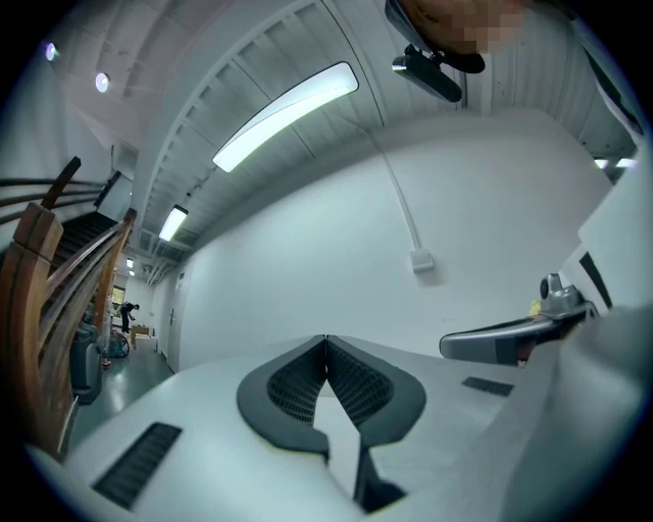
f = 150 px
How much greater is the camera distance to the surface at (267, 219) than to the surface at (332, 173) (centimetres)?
Around 21.2 centimetres.
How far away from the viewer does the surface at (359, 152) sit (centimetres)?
Around 111.5 centimetres.
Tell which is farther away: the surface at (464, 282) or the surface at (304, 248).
The surface at (304, 248).
